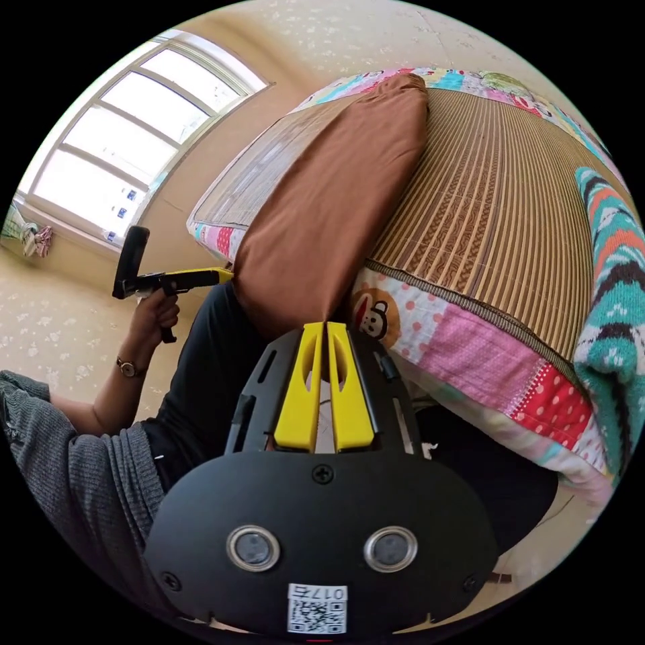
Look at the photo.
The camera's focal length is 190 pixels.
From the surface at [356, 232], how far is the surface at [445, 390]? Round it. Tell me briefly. Going straight from the surface at [356, 232] to the surface at [445, 390] covers 19 centimetres.
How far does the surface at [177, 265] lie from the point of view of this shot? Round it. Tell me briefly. The range from the camera to the surface at [177, 265] is 114 centimetres.
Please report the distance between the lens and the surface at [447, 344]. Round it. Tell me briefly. From the lens, the surface at [447, 344] is about 14 centimetres away.
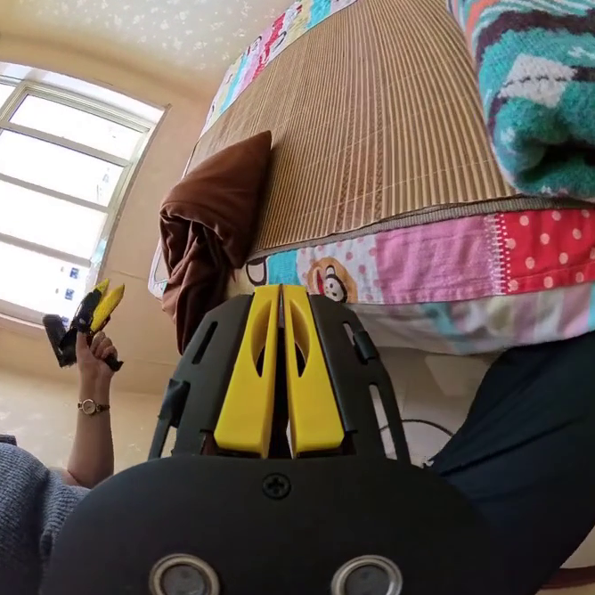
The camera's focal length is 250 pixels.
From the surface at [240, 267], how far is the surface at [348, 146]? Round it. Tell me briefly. Going straight from the surface at [240, 267] to the surface at [348, 146] covers 25 centimetres.
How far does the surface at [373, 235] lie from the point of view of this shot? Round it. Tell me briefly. The range from the camera to the surface at [373, 235] is 23 centimetres.
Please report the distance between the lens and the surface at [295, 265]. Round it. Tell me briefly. From the lens, the surface at [295, 265] is about 31 centimetres away.
